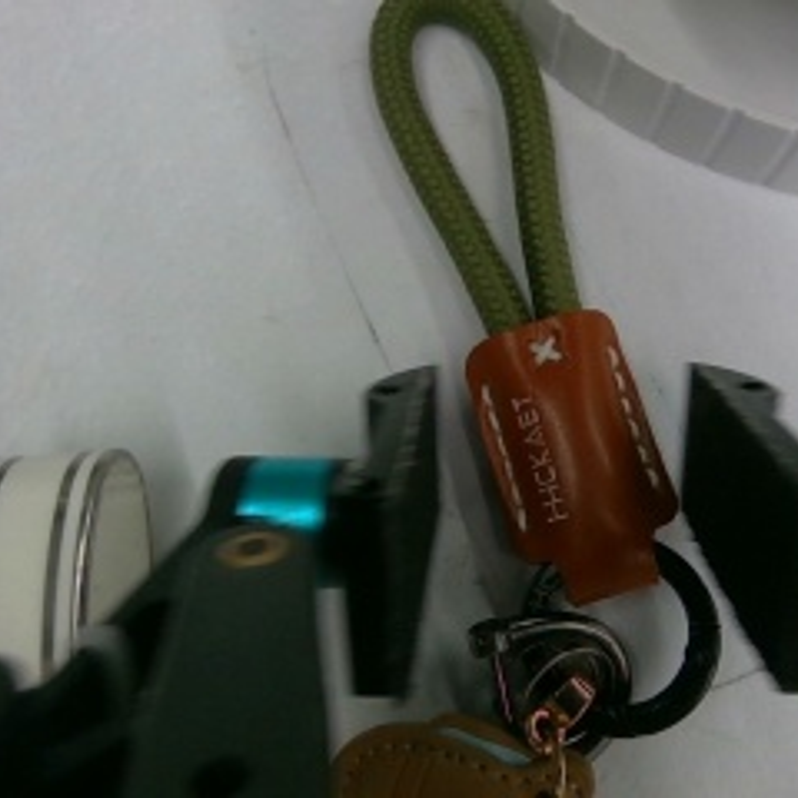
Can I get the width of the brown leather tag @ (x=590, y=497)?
2.2 centimeters

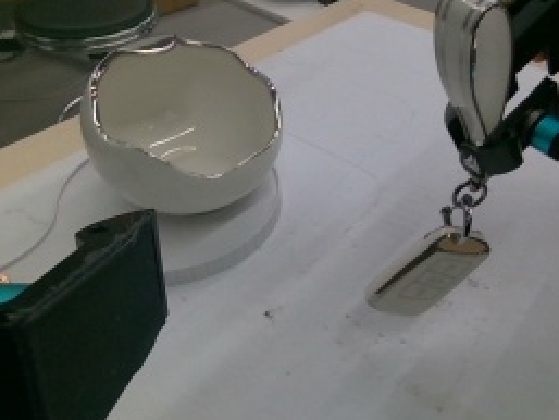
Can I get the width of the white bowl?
12.9 centimeters

